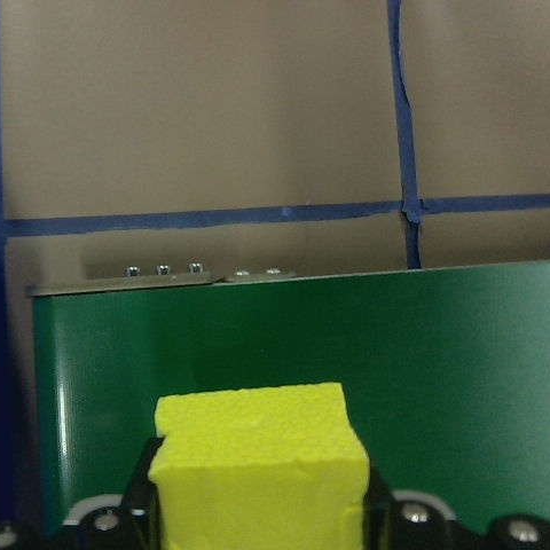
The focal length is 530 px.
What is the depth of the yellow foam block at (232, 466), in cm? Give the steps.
Physical size ≈ 5.3 cm
Edge pixels: (151, 466), (368, 466)
Size in the image = 368 − 151 = 217 px
Depth = focal length × physical size ÷ size in the image = 530 × 5.3 ÷ 217 = 12.9 cm
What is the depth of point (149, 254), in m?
0.30
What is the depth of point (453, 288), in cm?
24.7
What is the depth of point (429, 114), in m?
0.33
